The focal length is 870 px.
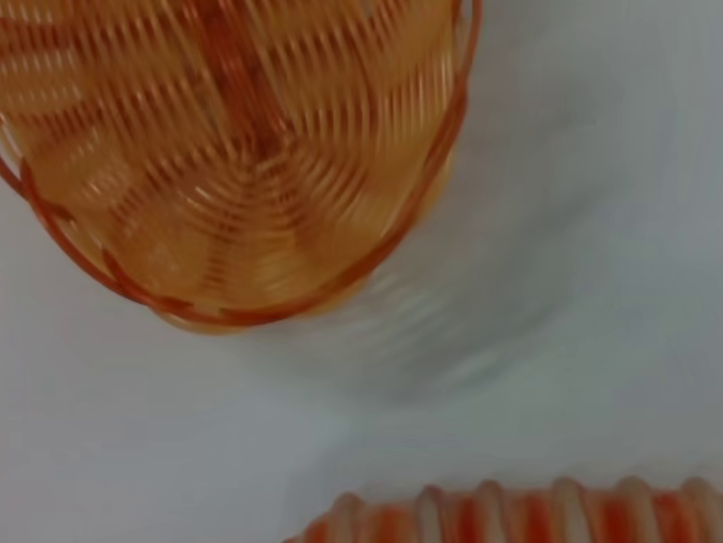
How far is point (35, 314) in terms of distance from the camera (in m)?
0.25

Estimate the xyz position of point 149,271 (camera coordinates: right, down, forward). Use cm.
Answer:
(-5.1, 0.0, 21.4)

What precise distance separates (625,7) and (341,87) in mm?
88

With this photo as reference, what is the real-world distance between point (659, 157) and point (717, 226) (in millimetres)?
25

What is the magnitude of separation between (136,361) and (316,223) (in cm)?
6.4

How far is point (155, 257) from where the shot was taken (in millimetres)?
220

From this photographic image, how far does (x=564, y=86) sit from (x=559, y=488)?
0.374ft

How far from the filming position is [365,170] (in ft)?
0.77

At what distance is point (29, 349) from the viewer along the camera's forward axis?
0.811ft

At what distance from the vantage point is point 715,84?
25.0 centimetres

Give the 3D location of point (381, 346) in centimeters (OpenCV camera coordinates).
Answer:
(0.6, 2.1, 24.0)

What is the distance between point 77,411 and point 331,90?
0.366ft

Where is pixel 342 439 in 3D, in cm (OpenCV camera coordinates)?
(-0.5, 4.5, 23.5)

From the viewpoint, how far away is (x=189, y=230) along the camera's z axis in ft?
0.76

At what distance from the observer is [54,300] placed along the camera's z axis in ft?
0.82

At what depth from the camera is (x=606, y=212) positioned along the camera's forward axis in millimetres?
244

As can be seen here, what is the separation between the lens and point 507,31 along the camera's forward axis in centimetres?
25.9

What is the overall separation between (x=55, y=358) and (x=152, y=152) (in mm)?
63
